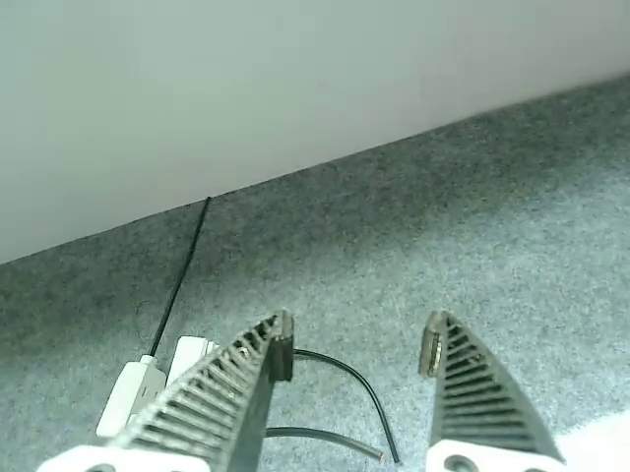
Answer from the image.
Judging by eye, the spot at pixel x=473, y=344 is 0.11 meters from the camera.
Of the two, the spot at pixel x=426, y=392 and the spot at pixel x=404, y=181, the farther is the spot at pixel x=404, y=181.
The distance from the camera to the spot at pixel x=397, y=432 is 0.29 meters.
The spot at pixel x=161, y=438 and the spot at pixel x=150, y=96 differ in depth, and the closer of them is the spot at pixel x=161, y=438.
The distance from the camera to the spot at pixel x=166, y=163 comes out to 0.35 meters.
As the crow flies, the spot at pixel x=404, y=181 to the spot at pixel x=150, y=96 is 0.21 meters.
